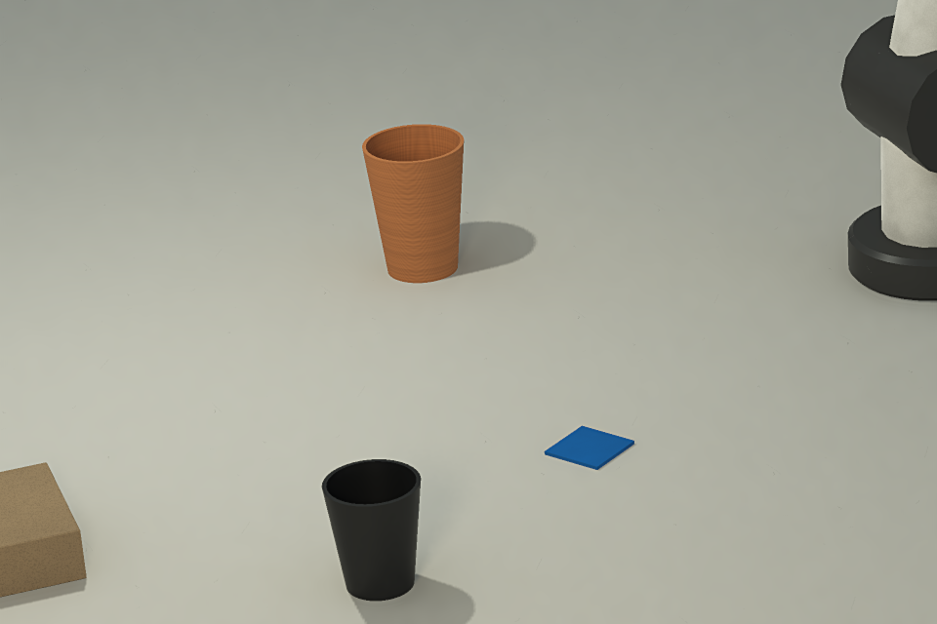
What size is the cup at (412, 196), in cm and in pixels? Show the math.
Physical size: about 12.8 cm
Endpoints: (412, 125), (412, 282)
Size in the image = 282 - 125 = 157 px
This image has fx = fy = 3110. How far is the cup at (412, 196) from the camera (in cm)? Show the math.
Depth = focal length * physical size / size in the image = 3110 * 12.8 / 157 = 253.6 cm
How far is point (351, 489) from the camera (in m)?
2.060
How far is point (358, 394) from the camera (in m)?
2.323
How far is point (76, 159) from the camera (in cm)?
278.9
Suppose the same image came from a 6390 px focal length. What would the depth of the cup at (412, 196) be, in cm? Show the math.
Depth = focal length * physical size / size in the image = 6390 * 12.8 / 157 = 521.0 cm
